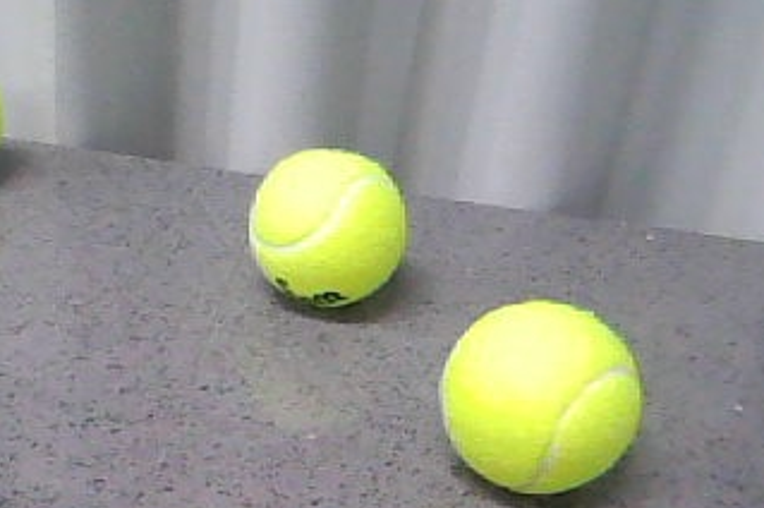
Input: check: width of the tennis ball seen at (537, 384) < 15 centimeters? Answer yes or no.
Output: Yes.
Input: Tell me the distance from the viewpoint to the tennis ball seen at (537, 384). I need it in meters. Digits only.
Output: 0.384
